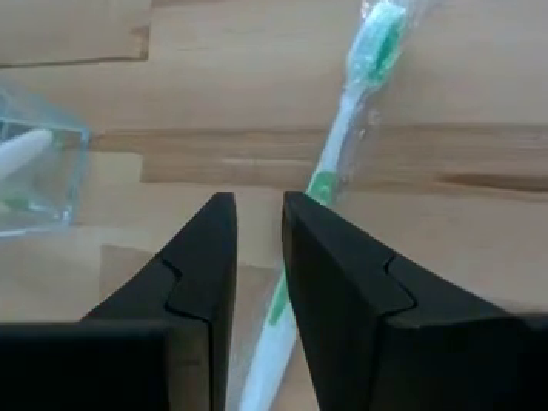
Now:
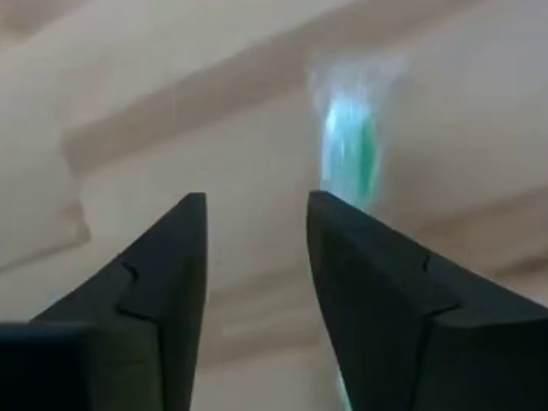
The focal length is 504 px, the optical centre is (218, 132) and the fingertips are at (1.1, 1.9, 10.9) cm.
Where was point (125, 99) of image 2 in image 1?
out of view
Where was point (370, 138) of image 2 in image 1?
[394, 35]
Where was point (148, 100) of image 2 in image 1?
out of view
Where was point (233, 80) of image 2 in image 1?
out of view
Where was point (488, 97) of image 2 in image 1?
[501, 37]
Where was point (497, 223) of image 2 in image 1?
[465, 139]
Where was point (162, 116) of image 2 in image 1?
out of view
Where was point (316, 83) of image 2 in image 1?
out of view
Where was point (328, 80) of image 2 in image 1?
out of view
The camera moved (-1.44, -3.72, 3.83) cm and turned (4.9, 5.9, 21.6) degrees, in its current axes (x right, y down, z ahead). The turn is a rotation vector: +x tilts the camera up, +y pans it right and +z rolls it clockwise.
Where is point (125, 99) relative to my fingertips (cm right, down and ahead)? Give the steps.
In image 1: out of view, so can't triangulate
Depth ≈ 19.1 cm
Right of the camera = (x − centre x) × depth ÷ focal length = (125 − 218) × 19.1 ÷ 504 = -3.5 cm
Down from the camera = (y − centre y) × depth ÷ focal length = (99 − 132) × 19.1 ÷ 504 = -1.3 cm
From the fingertips = (right, down, depth) − fingertips = (-3.5, -1.3, 19.1) − (1.1, 1.9, 10.9) = (-4.6, -3.2, 8.2) cm
Between the fingers? no
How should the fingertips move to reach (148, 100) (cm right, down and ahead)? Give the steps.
In image 1: out of view, so can't triangulate
Depth ≈ 18.8 cm
Right of the camera = (x − centre x) × depth ÷ focal length = (148 − 218) × 18.8 ÷ 504 = -2.6 cm
Down from the camera = (y − centre y) × depth ÷ focal length = (100 − 132) × 18.8 ÷ 504 = -1.2 cm
From the fingertips = (right, down, depth) − fingertips = (-2.6, -1.2, 18.8) − (1.1, 1.9, 10.9) = (-3.7, -3.1, 7.9) cm
Between the fingers? no
